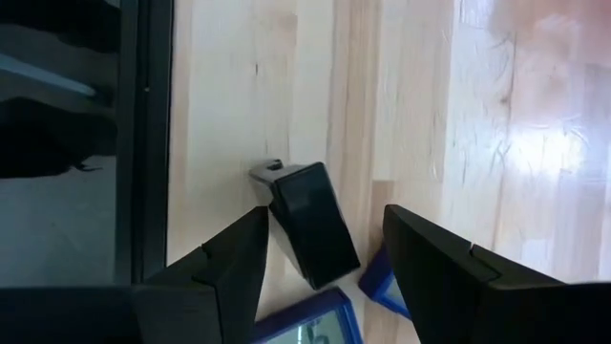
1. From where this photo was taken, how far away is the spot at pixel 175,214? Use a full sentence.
Along the camera's viewing axis, the spot at pixel 175,214 is 140 millimeters out.
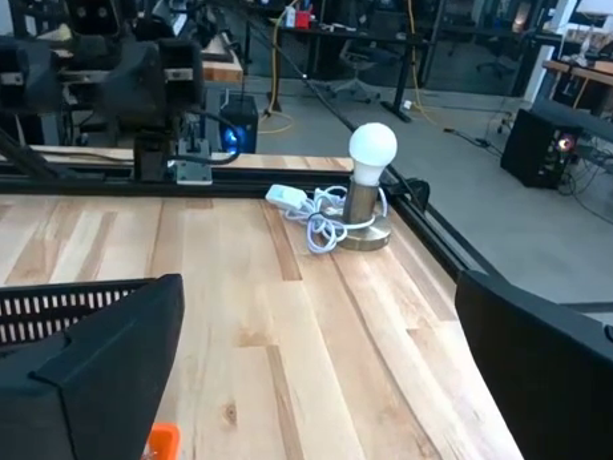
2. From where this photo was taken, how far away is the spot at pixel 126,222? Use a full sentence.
Along the camera's viewing axis, the spot at pixel 126,222 is 547 millimeters out.
